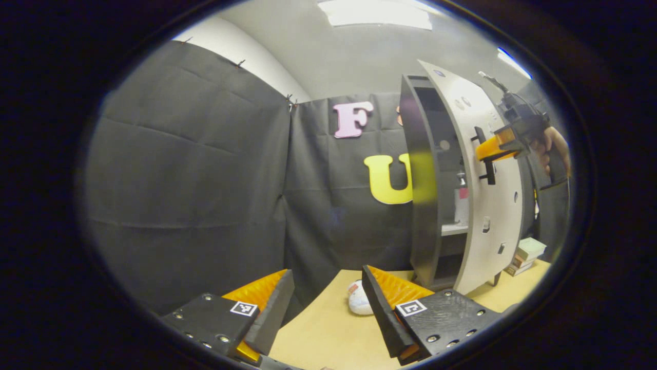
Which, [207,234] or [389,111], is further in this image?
[389,111]

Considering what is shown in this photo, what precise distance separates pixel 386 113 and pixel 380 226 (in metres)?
0.89

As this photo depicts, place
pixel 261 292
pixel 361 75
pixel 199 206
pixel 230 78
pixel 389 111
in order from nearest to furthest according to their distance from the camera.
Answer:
pixel 261 292 → pixel 199 206 → pixel 230 78 → pixel 389 111 → pixel 361 75

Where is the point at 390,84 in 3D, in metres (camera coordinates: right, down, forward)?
(1.060, -1.952, 2.113)

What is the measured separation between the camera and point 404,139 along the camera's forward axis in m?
0.94

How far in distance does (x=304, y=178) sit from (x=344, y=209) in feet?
1.14

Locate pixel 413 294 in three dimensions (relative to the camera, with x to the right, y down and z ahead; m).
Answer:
(0.061, 0.086, 0.080)

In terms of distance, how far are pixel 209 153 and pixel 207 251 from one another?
497 millimetres

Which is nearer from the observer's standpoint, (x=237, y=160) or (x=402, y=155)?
(x=237, y=160)

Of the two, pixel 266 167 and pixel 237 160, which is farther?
pixel 266 167

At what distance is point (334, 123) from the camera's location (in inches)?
44.03

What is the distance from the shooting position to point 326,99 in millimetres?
1205

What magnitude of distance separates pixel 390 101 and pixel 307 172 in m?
0.90

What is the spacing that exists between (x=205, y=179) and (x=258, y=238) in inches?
18.23

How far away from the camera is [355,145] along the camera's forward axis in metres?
1.04

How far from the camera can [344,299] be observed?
0.55 meters

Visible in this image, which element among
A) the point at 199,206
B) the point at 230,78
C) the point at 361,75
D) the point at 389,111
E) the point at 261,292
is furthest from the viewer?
the point at 361,75

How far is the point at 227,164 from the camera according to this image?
2.309 feet

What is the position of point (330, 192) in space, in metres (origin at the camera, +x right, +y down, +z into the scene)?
(0.018, 0.044, 1.012)

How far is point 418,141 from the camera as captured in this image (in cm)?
54.7

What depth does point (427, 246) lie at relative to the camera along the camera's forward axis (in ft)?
1.52

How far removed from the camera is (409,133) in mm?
660

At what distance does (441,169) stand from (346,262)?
32.76 inches
